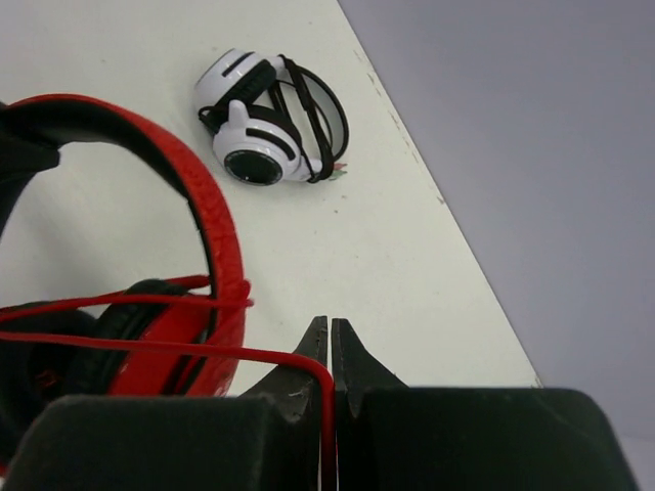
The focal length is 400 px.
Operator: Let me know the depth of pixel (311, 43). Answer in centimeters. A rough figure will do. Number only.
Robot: 59
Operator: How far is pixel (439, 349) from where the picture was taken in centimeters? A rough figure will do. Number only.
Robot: 63
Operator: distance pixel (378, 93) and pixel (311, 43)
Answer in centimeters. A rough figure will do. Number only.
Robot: 13
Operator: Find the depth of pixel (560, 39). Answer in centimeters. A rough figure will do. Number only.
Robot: 45
